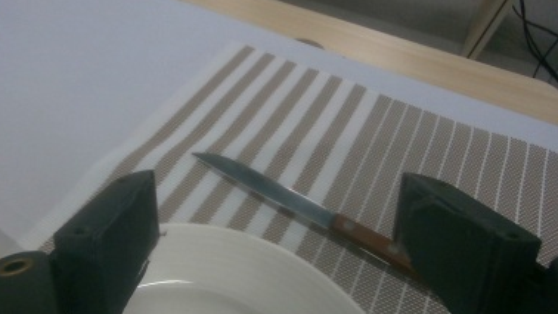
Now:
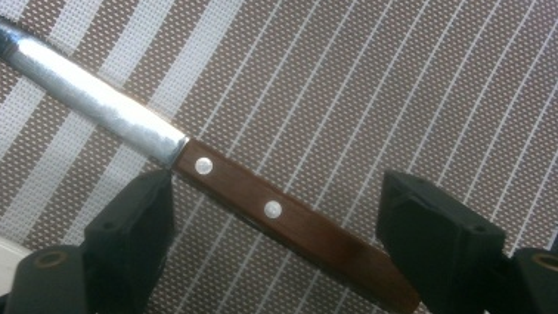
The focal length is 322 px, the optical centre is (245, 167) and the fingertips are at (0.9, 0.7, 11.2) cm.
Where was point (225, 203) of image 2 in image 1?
[361, 248]
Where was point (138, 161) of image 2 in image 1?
[303, 229]
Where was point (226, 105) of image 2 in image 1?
[348, 200]
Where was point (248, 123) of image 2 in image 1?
[363, 209]
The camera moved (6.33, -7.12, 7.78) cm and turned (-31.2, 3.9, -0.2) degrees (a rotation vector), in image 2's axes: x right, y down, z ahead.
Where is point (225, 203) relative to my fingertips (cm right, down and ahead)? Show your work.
Same point in image 1: (361, 248)
Lens distortion: small
Without the rotation = (361, 248) rotated by (31.2, -3.9, 0.2) degrees = (338, 69)
Parallax in y = 69 − 203 = -134 px
Pixels from centre = 69 − 167 = -98 px
Depth = (focal length × move down − pixels from centre × move ahead) / parallax = (322 × (-7.12) − (-98) × 7.78) / (-134) = (-2292.64 − (-762.44)) / (-134) = -1530.2 / (-134) = 11.4 cm
Right of the camera = (x − centre x) × depth / focal length = (225 − 245) × 11.4 / 322 = -0.7 cm
Down from the camera = (y − centre y) × depth / focal length = (203 − 167) × 11.4 / 322 = 1.3 cm
From the fingertips = (right, down, depth) − fingertips = (-0.7, 1.3, 11.4) − (0.9, 0.7, 11.2) = (-1.6, 0.6, 0.2) cm
Between the fingers? yes
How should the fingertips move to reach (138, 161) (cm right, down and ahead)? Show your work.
Same point in image 1: (303, 229)
Lens distortion: small
Without the rotation = (303, 229) rotated by (31.2, -3.9, 0.2) degrees = (282, 48)
Parallax in x = 282 − 138 = 144 px
Pixels from centre = 282 − 245 = 37 px
Depth = (focal length × move right − pixels from centre × move ahead) / parallax = (322 × 6.33 − 37 × 7.78) / 144 = (2038.26 − 287.86) / 144 = 1750.4 / 144 = 12.2 cm
Right of the camera = (x − centre x) × depth / focal length = (138 − 245) × 12.2 / 322 = -4.1 cm
Down from the camera = (y − centre y) × depth / focal length = (161 − 167) × 12.2 / 322 = -0.2 cm
From the fingertips = (right, down, depth) − fingertips = (-4.1, -0.2, 12.2) − (0.9, 0.7, 11.2) = (-5.0, -0.9, 1.0) cm
Between the fingers? maybe
